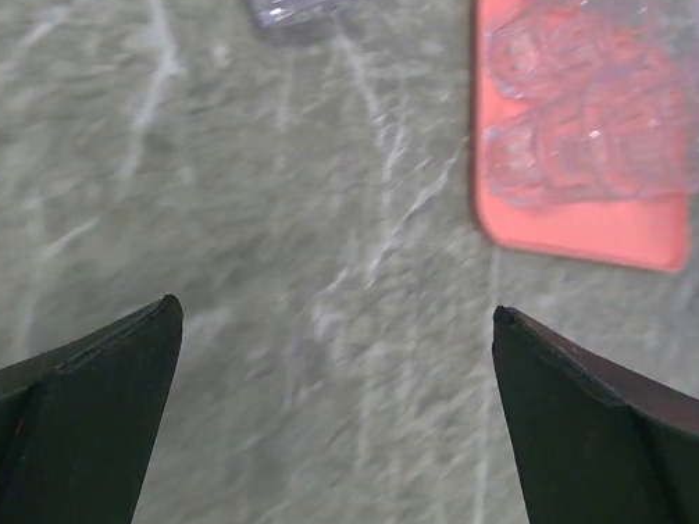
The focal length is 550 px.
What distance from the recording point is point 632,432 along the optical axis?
0.241 ft

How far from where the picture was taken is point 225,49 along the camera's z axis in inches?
11.44

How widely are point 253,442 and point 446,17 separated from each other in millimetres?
314

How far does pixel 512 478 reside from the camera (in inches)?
15.68

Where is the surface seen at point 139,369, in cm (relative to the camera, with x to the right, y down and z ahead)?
(-4.8, 2.4, 12.4)

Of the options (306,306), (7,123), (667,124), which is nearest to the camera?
(7,123)

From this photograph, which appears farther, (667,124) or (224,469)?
(667,124)

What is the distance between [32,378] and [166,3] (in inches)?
9.45

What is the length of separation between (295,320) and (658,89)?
468 mm

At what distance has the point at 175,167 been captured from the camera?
0.273 metres

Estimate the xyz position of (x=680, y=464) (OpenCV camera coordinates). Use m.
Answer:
(0.039, 0.024, 0.063)

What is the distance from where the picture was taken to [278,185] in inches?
11.98

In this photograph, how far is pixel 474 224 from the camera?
1.281 feet

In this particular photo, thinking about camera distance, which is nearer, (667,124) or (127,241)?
(127,241)

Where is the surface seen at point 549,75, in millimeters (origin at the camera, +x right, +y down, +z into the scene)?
(167, -156, 447)

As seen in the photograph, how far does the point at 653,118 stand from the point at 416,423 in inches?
15.96

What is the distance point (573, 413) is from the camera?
9.3cm

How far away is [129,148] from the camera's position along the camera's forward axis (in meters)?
0.261

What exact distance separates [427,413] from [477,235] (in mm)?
130

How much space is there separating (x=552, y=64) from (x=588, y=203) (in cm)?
12.3

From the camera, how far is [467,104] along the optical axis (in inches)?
15.48

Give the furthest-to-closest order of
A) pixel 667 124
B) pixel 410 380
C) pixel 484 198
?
pixel 667 124
pixel 484 198
pixel 410 380

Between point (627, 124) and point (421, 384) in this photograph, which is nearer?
point (421, 384)
